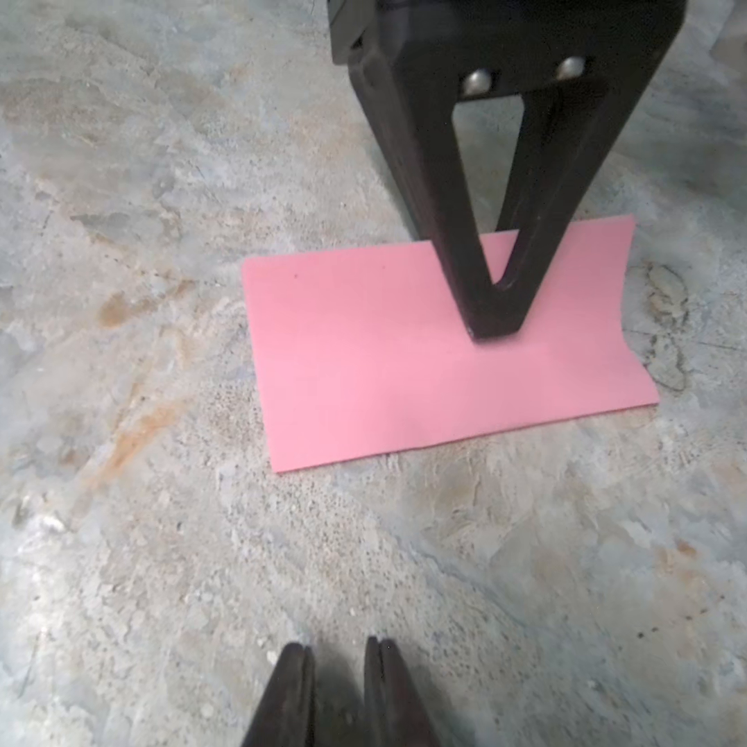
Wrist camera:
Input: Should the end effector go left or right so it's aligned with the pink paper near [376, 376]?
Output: right
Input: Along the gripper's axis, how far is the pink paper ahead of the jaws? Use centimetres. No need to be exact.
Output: 7
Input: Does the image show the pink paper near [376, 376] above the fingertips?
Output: yes
